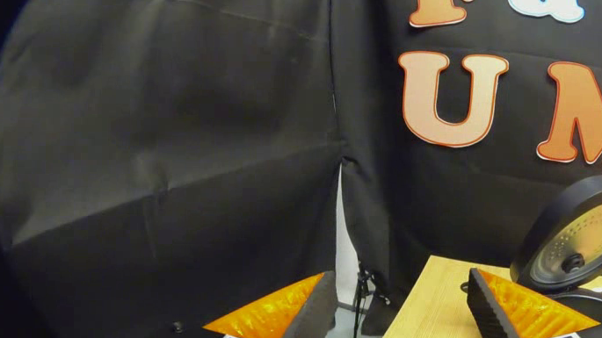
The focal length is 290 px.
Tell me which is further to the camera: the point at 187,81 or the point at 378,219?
the point at 378,219

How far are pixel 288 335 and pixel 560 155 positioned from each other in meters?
0.830

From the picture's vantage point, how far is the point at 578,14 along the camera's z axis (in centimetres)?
36.9

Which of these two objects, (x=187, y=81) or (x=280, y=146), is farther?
(x=280, y=146)

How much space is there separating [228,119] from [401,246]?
2.939 ft

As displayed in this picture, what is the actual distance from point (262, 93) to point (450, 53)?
0.567 metres

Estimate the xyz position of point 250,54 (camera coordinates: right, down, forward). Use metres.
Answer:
(-0.147, -0.313, 0.648)

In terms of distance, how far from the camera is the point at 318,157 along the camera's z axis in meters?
0.936

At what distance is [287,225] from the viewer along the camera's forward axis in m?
0.828

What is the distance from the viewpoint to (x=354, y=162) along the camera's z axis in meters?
1.047

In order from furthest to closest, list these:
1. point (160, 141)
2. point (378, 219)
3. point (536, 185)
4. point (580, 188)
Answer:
1. point (378, 219)
2. point (536, 185)
3. point (160, 141)
4. point (580, 188)

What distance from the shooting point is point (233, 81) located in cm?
61.8

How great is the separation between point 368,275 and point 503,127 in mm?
934

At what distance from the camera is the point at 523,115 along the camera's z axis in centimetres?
57.8

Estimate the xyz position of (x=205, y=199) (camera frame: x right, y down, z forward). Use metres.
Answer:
(-0.209, 0.073, 0.574)

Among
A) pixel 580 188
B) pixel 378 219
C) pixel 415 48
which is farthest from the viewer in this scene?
pixel 378 219

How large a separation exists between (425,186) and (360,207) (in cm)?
29.4

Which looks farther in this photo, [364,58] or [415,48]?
[364,58]

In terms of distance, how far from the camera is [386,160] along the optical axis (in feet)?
3.343

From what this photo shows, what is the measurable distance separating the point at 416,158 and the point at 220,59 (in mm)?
698

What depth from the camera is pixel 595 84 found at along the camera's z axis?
1.297 feet

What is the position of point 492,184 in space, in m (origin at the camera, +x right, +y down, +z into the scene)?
(0.564, 0.062, 0.694)

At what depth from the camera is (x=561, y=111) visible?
491 millimetres
